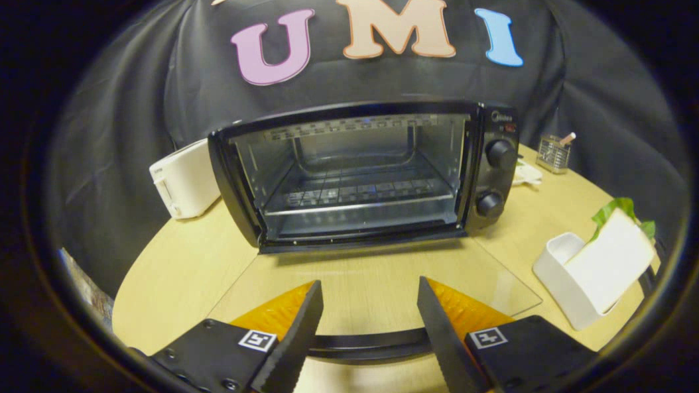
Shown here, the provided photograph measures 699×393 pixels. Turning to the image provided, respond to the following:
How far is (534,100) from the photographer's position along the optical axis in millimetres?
506

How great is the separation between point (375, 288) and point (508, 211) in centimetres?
26.2

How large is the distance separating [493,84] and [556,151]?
339 mm

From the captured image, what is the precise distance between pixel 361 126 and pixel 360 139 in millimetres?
219

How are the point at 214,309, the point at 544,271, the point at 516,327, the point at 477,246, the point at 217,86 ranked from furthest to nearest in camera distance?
the point at 217,86 → the point at 477,246 → the point at 214,309 → the point at 544,271 → the point at 516,327

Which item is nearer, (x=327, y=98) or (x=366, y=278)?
(x=366, y=278)

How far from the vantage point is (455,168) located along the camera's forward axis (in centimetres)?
22.1

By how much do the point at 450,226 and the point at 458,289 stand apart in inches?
3.33

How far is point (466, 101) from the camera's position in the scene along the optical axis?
0.547 feet

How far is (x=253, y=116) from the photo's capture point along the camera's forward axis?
0.636m

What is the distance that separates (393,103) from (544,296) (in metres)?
0.278

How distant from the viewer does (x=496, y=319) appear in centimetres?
7.0

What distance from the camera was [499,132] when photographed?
16.9 centimetres

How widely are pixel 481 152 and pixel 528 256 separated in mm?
170

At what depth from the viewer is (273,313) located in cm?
9.6

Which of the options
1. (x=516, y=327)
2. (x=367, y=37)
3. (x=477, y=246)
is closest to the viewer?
(x=516, y=327)

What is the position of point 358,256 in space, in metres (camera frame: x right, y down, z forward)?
(0.010, 0.086, 0.260)

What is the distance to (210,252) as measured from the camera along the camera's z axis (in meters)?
0.298

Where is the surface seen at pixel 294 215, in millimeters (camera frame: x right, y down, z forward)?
(-74, 28, 287)

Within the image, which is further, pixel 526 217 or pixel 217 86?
pixel 217 86

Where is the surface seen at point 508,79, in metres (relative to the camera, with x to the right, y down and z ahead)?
(0.528, -0.471, 0.485)

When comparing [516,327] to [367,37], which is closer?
[516,327]

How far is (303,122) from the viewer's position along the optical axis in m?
0.184
